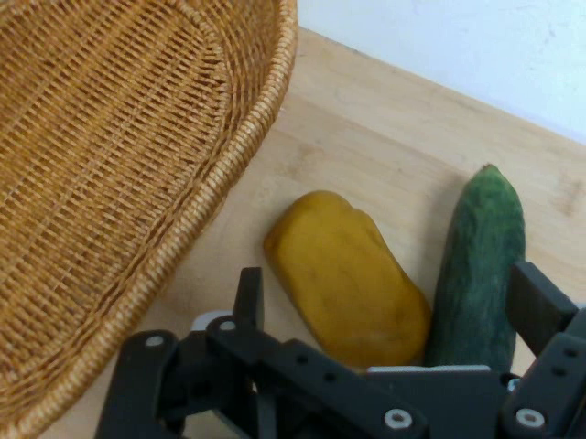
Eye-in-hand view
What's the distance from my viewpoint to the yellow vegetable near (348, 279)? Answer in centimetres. 23.9
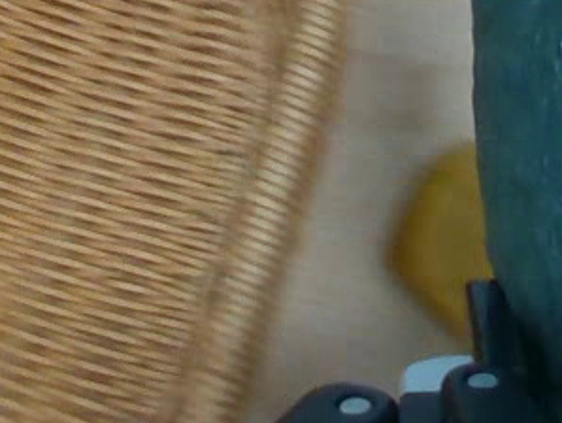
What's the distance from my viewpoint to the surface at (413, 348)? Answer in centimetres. 33.4
